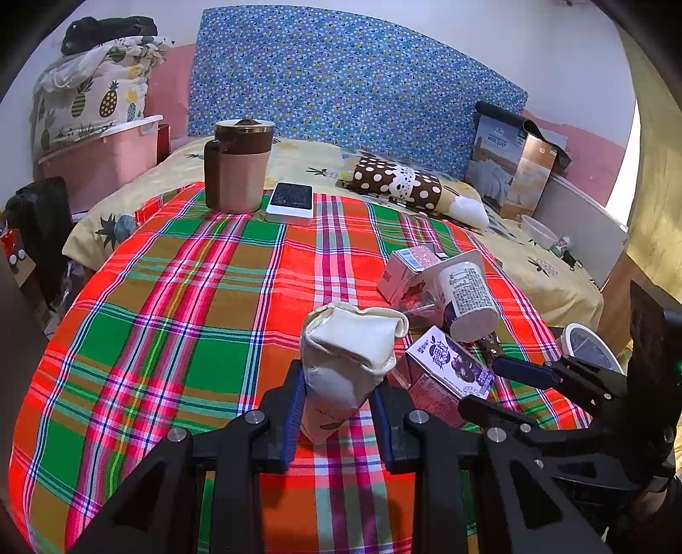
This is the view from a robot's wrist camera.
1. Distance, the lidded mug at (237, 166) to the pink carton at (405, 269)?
around 0.257 meters
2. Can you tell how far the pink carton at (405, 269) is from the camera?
around 0.240 meters
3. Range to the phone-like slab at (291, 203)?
around 0.384 meters
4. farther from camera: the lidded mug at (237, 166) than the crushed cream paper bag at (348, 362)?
yes
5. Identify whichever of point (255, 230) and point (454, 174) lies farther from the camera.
point (454, 174)
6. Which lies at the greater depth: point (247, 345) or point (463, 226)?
point (463, 226)
